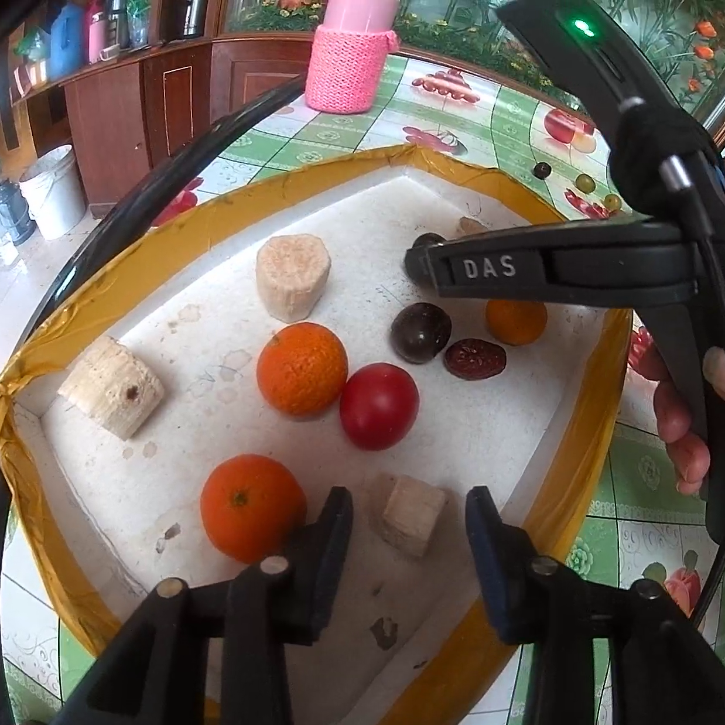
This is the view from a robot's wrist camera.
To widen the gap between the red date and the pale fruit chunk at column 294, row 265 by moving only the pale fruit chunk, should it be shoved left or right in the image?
Left.
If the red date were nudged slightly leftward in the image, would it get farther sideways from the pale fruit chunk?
No.
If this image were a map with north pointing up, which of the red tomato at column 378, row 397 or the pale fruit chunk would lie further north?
The pale fruit chunk.
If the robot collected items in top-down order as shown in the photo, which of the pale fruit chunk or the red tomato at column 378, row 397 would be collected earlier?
The pale fruit chunk.
